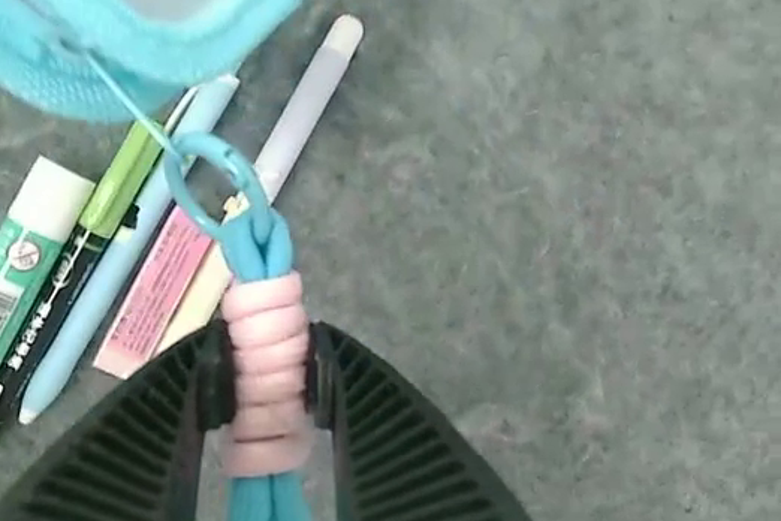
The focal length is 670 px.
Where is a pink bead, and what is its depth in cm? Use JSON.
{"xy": [267, 331], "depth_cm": 13.1}
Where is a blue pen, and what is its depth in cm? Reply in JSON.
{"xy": [124, 256], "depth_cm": 23.3}
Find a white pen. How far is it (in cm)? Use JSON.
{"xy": [304, 105], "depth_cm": 23.7}
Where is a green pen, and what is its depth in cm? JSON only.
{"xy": [50, 331], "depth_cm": 23.0}
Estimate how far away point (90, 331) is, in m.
0.233
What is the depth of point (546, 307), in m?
0.268
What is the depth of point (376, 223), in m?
0.252
